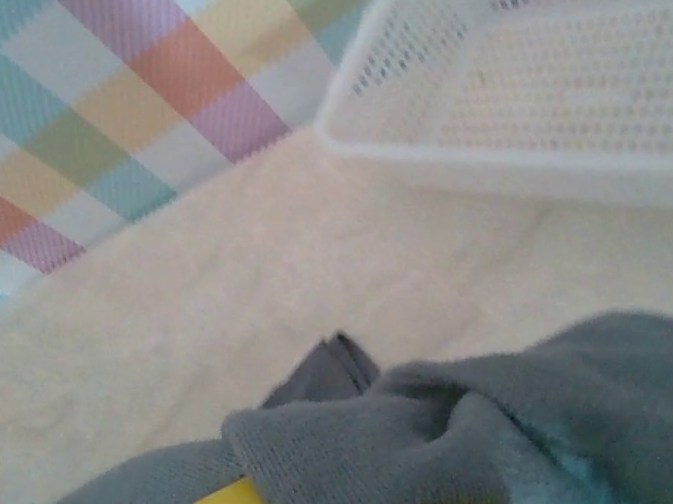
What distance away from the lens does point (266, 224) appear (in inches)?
24.01

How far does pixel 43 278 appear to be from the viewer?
825mm

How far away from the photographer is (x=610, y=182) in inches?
15.02

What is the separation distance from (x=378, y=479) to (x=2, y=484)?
2.376 ft

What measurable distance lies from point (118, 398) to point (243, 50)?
1.274ft

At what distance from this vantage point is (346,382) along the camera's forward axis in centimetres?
45.0

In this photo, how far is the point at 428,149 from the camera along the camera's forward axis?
391mm

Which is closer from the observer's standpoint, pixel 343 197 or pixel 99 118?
pixel 343 197

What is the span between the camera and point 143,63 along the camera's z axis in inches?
23.79

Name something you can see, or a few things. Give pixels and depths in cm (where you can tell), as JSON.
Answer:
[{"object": "basket", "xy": [598, 49], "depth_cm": 48.4}, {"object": "t-shirt", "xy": [451, 460]}]

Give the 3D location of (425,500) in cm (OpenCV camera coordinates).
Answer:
(1.1, 3.1, 7.2)

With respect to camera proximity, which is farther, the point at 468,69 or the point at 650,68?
the point at 468,69

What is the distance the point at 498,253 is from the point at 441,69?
0.205 meters

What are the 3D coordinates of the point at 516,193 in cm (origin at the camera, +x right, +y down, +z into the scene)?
(14.1, -4.6, 45.5)

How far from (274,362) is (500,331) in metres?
0.202

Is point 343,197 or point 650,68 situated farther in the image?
point 343,197

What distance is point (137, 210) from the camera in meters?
0.760

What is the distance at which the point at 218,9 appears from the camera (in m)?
0.571
